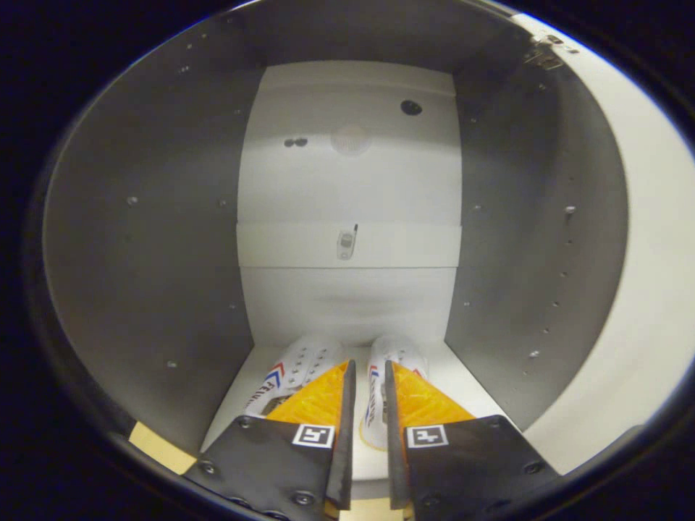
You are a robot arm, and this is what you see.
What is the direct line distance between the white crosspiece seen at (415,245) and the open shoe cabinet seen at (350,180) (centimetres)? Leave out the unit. 15.0
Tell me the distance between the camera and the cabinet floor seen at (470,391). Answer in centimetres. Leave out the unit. 23.9
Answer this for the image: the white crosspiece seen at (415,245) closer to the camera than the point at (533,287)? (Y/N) N
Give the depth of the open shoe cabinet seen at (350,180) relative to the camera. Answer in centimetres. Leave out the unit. 33.2
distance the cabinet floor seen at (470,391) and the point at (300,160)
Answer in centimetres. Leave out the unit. 44.8
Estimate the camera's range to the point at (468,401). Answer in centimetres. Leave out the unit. 22.1
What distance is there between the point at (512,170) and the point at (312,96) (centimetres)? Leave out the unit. 32.9
